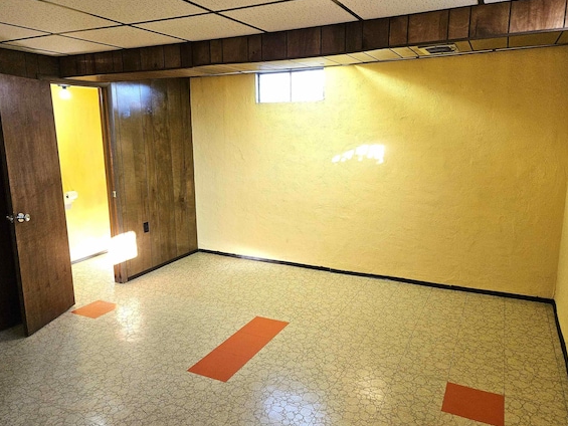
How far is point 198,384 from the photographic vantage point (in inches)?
105

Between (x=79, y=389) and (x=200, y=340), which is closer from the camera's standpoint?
(x=79, y=389)

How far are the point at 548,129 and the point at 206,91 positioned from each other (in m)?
3.69

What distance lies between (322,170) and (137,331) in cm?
253

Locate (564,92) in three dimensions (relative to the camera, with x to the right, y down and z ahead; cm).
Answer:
(236, -101, 348)

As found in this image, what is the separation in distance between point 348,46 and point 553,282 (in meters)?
2.89

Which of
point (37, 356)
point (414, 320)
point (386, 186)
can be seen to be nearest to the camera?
point (37, 356)

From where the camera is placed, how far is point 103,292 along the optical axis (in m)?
4.20

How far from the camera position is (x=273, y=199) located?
4969mm

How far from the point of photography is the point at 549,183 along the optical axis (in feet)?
12.0

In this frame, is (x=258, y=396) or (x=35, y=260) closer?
(x=258, y=396)

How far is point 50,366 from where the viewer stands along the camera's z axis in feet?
9.44

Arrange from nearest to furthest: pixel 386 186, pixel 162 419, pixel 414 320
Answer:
1. pixel 162 419
2. pixel 414 320
3. pixel 386 186

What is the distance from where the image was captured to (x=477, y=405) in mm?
2474

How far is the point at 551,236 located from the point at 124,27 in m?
3.89

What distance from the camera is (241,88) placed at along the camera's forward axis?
16.0 feet

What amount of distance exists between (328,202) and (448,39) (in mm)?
2441

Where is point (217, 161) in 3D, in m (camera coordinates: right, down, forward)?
(-0.85, -0.67, 5.22)

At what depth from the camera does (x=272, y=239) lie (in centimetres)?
509

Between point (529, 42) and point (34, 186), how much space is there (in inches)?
155

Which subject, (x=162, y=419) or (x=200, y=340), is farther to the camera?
(x=200, y=340)

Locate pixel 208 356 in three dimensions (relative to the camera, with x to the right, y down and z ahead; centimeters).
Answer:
(-56, 105, 301)

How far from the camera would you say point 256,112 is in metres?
4.85
